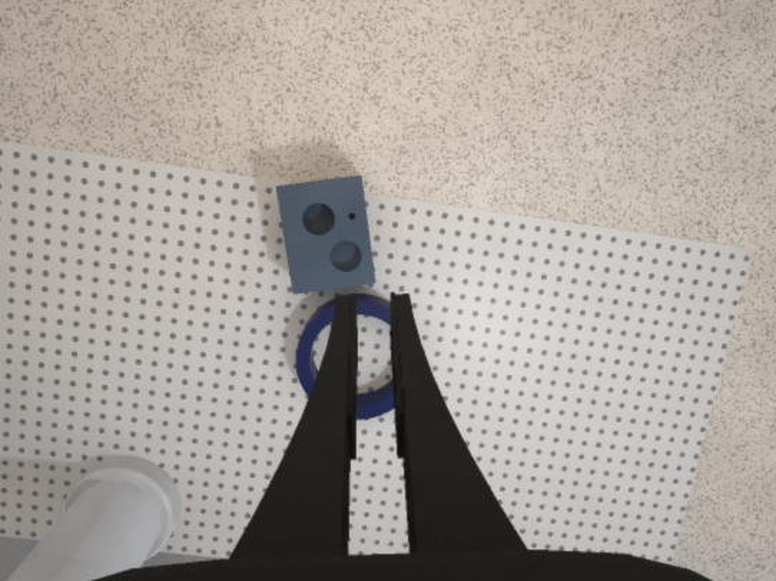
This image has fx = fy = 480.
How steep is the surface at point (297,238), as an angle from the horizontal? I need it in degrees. 0
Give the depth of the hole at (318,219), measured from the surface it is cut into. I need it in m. 0.020
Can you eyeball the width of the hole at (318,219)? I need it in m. 0.023
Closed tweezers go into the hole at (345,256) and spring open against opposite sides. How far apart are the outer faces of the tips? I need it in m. 0.023
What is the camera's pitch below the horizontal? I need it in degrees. 76
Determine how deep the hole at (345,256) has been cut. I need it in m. 0.010
